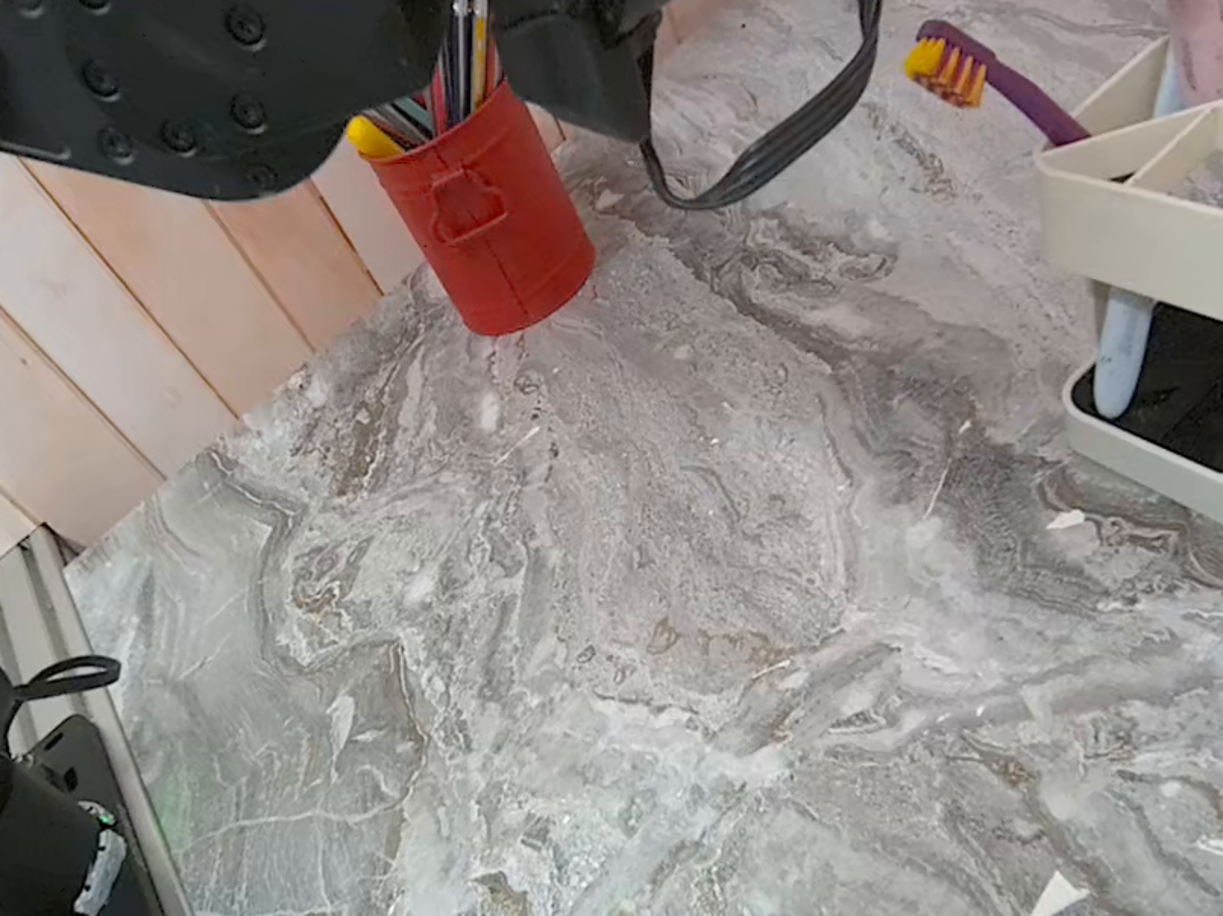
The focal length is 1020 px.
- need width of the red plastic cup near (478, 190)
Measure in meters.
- 0.086 m
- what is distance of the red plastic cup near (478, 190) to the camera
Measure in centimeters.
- 55.2 cm
